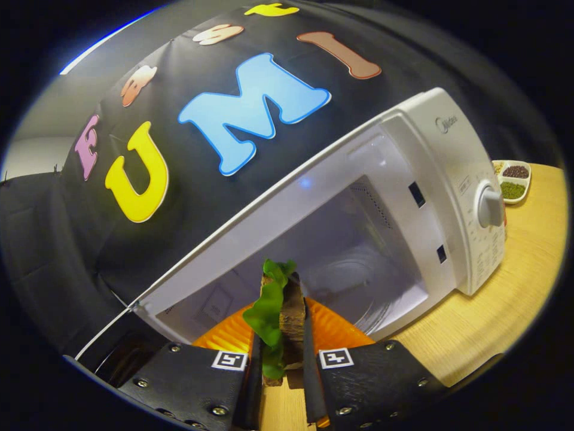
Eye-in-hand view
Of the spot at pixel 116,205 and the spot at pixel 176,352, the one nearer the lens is the spot at pixel 176,352.
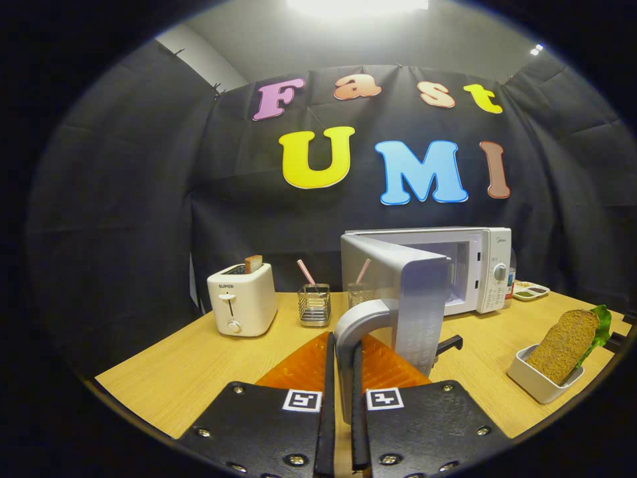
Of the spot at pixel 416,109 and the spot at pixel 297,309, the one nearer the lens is the spot at pixel 297,309.
